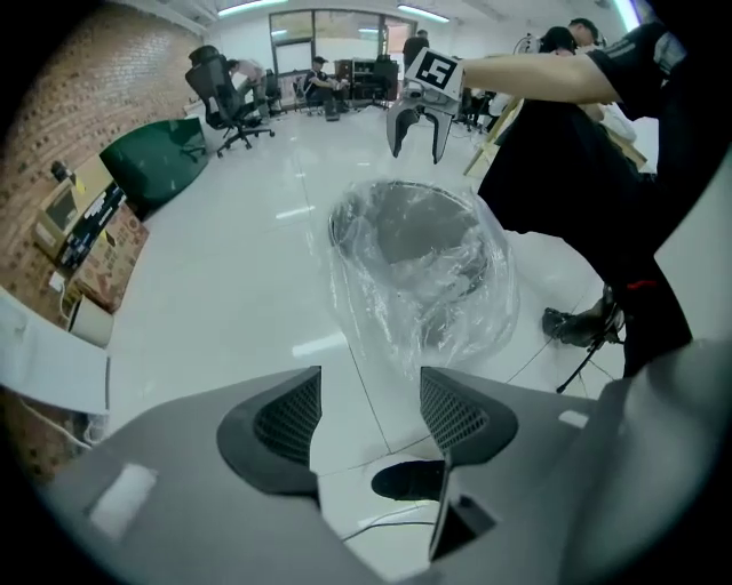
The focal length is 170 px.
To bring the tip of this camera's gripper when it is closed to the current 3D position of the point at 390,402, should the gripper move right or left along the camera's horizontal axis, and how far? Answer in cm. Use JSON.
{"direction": "right", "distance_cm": 4.3}

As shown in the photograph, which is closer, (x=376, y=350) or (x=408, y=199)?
(x=408, y=199)

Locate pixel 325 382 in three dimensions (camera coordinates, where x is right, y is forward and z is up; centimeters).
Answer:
(-10.4, 37.9, -23.2)

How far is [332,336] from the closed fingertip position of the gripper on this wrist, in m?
0.354

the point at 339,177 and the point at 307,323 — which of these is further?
the point at 339,177

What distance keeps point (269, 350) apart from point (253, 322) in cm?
10.3

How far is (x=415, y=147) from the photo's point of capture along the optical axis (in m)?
1.222

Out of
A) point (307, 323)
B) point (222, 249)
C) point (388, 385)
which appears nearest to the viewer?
point (388, 385)

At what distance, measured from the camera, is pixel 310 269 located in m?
0.546

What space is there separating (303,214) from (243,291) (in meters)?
0.406

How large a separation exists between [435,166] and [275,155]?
1242mm

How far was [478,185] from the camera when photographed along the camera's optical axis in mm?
927

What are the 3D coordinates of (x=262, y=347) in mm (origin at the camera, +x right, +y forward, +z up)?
(-289, 414, -169)

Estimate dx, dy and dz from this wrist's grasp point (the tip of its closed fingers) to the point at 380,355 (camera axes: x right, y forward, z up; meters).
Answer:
(0.021, 0.304, -0.121)

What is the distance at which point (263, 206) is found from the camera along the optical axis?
0.730 meters

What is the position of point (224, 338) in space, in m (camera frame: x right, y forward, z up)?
(-0.428, 0.416, -0.157)

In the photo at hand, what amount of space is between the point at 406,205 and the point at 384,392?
41.0 centimetres

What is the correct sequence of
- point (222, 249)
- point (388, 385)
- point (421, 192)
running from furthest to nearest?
1. point (222, 249)
2. point (388, 385)
3. point (421, 192)

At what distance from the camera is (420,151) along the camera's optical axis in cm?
117.6

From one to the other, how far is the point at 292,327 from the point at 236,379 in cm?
21.7

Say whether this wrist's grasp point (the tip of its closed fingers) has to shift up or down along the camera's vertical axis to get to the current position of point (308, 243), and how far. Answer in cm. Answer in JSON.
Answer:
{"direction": "up", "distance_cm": 20.8}

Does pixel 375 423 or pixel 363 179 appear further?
pixel 363 179

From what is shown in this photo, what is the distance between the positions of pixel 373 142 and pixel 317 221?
46.16 inches

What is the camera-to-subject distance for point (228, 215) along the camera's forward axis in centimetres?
70.5

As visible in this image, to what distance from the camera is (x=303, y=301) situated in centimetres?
48.9

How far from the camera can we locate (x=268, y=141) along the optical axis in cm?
139.5

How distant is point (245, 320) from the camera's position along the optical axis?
1.473 feet
